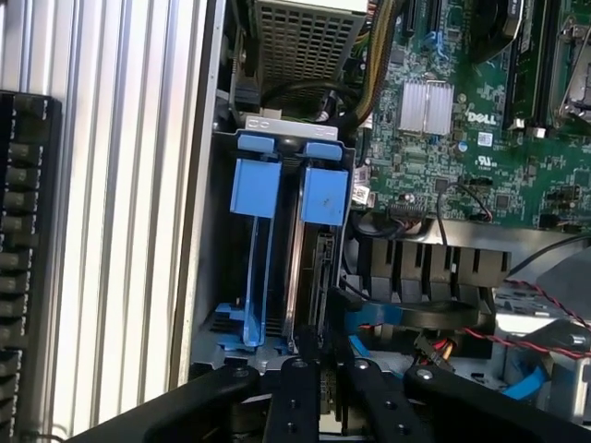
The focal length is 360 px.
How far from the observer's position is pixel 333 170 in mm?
181

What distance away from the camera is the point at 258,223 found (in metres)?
0.20

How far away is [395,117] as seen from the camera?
1.038ft

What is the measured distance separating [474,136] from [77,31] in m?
0.36

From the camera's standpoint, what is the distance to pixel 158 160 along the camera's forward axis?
0.33m

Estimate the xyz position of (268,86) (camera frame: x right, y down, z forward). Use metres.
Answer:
(-0.018, -0.097, 0.251)

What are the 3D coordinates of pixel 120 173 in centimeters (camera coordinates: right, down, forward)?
(-15.8, -4.7, 32.8)

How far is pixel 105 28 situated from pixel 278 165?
0.27m

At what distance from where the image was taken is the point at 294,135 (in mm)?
175

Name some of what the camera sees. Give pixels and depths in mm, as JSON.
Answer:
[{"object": "disk", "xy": [295, 268], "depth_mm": 185}]

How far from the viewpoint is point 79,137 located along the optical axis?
323 millimetres

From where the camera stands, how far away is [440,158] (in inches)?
12.61

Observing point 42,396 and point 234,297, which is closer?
point 234,297

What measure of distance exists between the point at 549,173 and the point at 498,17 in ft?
0.49

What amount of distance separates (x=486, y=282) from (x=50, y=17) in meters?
0.42

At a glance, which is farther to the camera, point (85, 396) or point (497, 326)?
point (85, 396)

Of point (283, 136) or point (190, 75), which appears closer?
point (283, 136)

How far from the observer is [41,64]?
0.32 m
